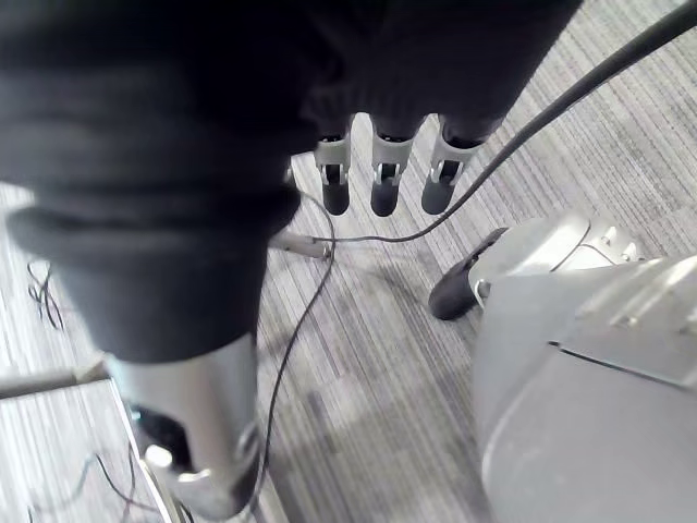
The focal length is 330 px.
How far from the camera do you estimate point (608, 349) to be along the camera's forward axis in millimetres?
148

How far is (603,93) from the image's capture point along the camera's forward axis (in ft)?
1.758

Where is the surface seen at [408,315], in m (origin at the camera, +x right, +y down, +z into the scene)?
(0.129, 0.077, 0.609)

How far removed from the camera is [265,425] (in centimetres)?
69.0

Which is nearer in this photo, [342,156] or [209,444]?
[209,444]

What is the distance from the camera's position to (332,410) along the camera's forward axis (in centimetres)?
64.0

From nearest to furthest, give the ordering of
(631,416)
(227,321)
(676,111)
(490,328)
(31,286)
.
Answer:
(227,321)
(631,416)
(490,328)
(676,111)
(31,286)

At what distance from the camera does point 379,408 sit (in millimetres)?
612

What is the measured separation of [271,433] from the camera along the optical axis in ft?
2.230

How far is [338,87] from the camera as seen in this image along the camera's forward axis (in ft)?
0.221

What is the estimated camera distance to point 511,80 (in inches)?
2.78

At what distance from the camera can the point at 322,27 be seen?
55 millimetres

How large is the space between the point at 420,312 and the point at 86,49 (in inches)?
23.55

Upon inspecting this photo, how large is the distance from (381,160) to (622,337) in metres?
0.133

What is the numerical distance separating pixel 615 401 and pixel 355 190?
1.902 feet

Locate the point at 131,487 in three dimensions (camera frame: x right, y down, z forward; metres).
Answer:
(-0.499, 0.515, 0.790)

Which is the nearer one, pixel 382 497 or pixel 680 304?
pixel 680 304

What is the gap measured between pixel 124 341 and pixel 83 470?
1113mm

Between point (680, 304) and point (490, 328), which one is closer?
point (680, 304)

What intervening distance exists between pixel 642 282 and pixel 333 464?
2.026 ft

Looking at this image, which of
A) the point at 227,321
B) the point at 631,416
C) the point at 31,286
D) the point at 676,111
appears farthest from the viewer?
the point at 31,286

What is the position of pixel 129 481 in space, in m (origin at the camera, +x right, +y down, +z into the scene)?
(-0.508, 0.502, 0.795)

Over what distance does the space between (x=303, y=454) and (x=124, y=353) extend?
0.674m
